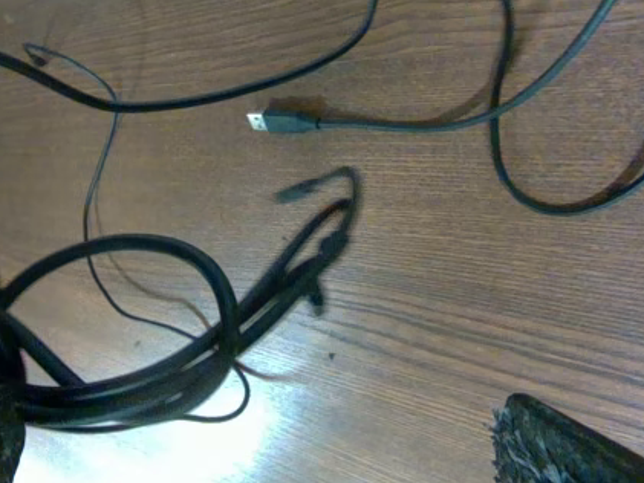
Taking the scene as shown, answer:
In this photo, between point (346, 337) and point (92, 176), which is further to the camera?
point (92, 176)

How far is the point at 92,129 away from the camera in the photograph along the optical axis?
409 millimetres

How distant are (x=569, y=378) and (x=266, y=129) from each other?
209 mm

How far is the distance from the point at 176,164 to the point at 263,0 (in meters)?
0.13

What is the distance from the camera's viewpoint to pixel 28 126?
18.28 inches

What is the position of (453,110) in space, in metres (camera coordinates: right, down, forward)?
(0.064, -0.065, 0.253)

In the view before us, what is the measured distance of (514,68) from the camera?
9.33 inches

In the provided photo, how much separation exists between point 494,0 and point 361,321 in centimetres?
17.6

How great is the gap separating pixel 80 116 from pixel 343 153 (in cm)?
26.9

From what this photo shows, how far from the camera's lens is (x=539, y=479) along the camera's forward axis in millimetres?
87

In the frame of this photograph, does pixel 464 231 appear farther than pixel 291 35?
No

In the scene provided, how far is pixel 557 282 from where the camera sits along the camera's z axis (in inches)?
9.32

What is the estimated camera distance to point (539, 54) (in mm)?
231

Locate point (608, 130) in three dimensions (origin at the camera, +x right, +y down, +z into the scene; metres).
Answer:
(0.119, -0.047, 0.221)

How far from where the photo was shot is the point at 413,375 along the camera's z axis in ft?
0.91

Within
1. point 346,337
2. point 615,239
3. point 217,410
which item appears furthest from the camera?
point 217,410

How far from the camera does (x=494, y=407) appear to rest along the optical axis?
25.6 centimetres

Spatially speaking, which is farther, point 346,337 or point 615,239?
point 346,337

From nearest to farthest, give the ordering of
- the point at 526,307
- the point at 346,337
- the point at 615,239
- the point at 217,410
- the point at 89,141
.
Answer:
the point at 615,239, the point at 526,307, the point at 346,337, the point at 217,410, the point at 89,141

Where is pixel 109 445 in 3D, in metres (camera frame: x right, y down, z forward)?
(-0.195, 0.187, 0.436)

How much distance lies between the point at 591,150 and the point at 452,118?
6.2 cm

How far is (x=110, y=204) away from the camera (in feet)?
1.32

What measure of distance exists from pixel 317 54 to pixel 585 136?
0.15 meters
